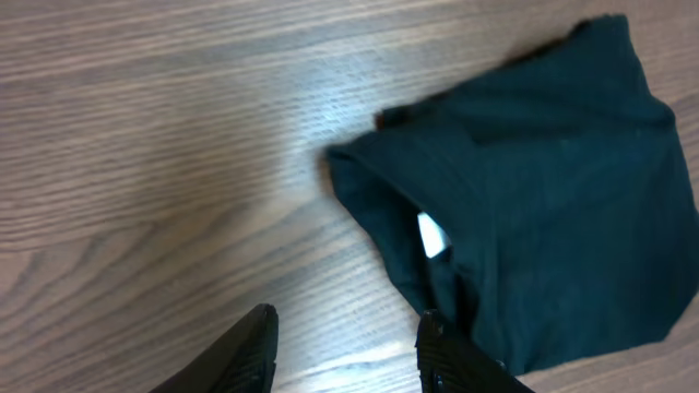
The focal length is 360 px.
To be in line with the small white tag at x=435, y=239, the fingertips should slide 2 in to the right.
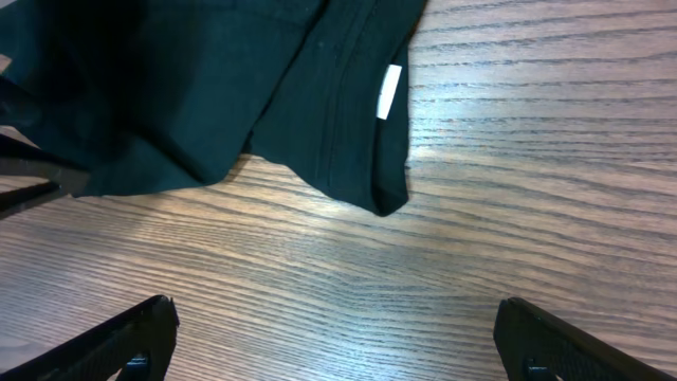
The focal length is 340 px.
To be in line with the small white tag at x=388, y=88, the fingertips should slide 1 in to the right.
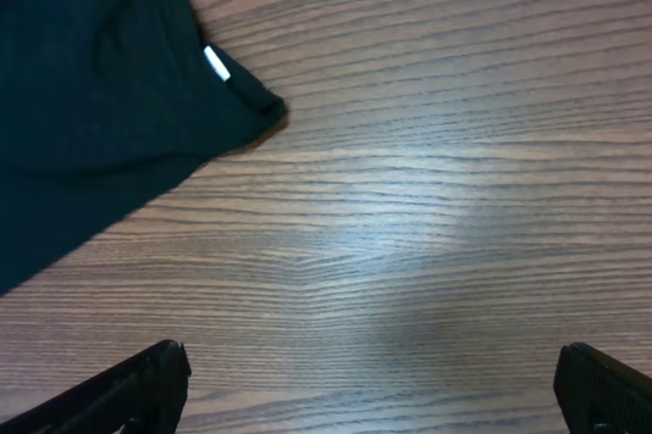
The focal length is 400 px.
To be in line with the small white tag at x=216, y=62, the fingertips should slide 4 in to the left.
